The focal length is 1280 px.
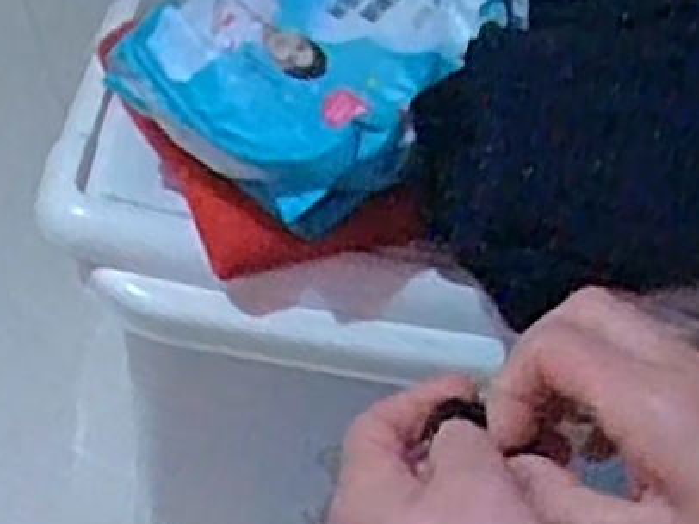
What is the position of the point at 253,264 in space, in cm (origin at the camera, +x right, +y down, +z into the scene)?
(-4.8, 0.1, 64.3)

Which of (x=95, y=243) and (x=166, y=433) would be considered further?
(x=166, y=433)

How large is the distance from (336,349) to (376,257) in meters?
0.050

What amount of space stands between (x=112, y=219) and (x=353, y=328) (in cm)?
13.4

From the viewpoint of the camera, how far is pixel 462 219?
0.637 m

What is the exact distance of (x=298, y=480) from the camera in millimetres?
747

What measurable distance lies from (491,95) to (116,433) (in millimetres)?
417

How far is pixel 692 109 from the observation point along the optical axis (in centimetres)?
59.8

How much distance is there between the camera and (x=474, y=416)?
0.430m

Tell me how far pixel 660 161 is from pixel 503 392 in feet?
0.805

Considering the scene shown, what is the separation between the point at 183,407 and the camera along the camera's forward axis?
701 millimetres

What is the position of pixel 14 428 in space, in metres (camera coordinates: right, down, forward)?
(-0.242, 0.120, 0.903)

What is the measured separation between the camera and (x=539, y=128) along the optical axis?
61.1cm

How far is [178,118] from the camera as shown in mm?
584

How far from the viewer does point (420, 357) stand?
24.84 inches

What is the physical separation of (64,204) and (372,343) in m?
0.172

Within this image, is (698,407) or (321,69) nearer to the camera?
(698,407)

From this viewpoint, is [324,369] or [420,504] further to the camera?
[324,369]

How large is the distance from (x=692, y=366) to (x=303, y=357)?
26.6 cm

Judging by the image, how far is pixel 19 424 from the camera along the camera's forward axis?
903 mm

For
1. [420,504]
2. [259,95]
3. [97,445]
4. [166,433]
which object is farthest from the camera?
[97,445]

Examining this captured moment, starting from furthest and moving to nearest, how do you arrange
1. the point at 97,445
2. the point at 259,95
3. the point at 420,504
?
the point at 97,445, the point at 259,95, the point at 420,504

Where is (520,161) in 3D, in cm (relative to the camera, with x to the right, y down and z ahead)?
(8.0, -4.7, 61.4)
